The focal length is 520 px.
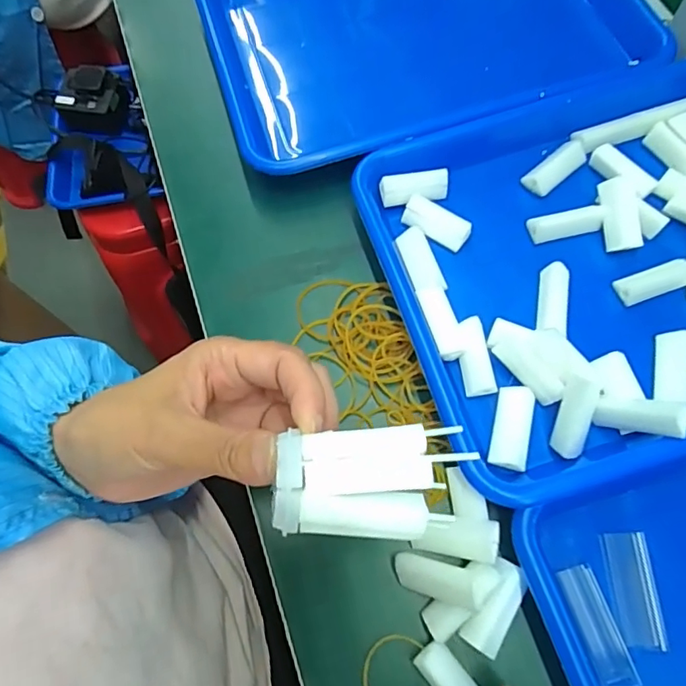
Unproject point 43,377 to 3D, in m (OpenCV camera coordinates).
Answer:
(-0.145, 0.017, 0.251)

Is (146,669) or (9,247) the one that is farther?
(9,247)

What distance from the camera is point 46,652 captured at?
0.647 ft

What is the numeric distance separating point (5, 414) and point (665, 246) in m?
0.394

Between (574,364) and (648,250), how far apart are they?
0.375ft

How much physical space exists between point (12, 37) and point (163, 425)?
995 mm

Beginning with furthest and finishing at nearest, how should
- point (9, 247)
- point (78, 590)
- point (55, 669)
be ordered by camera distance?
point (9, 247) → point (78, 590) → point (55, 669)

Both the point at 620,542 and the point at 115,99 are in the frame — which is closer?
the point at 620,542

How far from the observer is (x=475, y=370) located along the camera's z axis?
0.308 meters

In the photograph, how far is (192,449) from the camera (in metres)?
0.206

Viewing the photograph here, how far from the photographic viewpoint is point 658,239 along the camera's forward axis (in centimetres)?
34.2

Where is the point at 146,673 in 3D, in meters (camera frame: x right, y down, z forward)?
(-0.091, 0.154, 0.241)

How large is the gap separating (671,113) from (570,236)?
120 millimetres

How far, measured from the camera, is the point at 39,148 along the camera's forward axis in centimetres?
107.4

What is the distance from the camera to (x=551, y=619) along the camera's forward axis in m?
0.252

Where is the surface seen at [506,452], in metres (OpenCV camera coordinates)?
(0.091, 0.061, 0.289)

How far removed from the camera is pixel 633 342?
1.063 feet

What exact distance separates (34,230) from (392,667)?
144.0 cm

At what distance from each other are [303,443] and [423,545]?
5.07 inches

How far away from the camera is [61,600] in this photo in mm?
213

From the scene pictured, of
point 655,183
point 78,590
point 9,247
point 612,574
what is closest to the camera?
point 78,590

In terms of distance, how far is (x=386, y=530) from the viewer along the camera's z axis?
0.604ft

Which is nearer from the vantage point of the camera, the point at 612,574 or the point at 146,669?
the point at 146,669
